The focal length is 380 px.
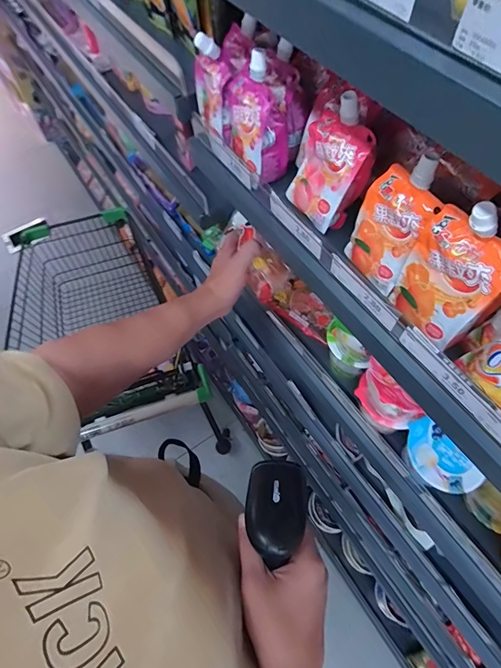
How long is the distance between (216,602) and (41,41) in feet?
6.88

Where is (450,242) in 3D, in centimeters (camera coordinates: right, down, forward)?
(17.0, -7.7, 32.5)

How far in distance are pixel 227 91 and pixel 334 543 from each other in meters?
1.38

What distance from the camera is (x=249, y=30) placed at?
0.50m

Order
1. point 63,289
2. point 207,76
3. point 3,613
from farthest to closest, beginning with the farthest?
point 63,289
point 207,76
point 3,613

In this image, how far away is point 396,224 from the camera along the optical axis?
377mm

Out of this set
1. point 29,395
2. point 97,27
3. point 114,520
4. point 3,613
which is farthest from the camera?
point 97,27

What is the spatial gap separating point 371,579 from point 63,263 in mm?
1548

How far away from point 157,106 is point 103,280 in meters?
0.80

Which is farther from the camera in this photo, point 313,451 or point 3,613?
point 313,451

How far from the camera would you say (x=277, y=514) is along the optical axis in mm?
399

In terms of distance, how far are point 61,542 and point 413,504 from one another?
2.170 ft

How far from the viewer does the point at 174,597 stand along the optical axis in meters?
0.29

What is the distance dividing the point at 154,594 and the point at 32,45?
284.7 cm

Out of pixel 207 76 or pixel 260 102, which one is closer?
pixel 260 102

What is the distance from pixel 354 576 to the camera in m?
1.31

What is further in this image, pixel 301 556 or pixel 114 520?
pixel 301 556

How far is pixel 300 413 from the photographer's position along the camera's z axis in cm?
104.7

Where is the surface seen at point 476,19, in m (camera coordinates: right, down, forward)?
(0.118, -0.165, 0.200)

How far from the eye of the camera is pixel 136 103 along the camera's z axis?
40.30 inches

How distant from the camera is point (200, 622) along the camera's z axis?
0.30 metres

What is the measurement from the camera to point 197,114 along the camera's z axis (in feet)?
1.86

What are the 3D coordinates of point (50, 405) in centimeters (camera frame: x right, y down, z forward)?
(-20.7, 7.4, 39.5)
